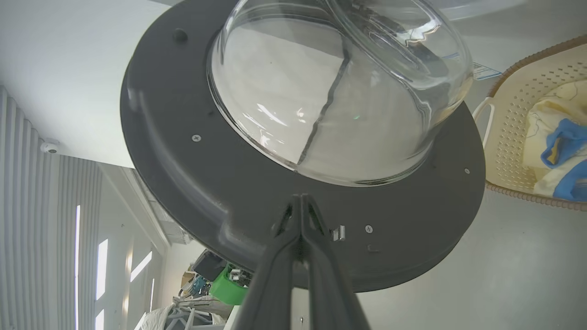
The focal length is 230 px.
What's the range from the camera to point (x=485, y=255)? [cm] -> ~47.5 centimetres
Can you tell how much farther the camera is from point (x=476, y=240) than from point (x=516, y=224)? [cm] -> ~7.2 centimetres
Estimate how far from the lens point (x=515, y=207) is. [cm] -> ~43.5 centimetres
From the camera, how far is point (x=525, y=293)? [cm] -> ~38.9 centimetres
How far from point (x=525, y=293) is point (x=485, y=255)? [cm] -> ~9.5 centimetres
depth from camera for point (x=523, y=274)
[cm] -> ~39.7 centimetres
